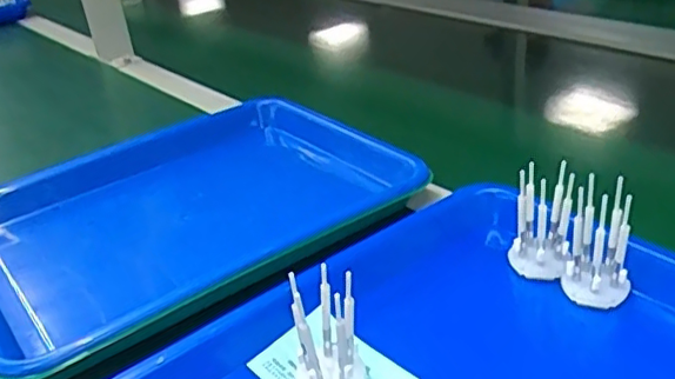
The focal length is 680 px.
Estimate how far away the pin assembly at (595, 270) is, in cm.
40.5
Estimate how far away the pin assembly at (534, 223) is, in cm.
43.6
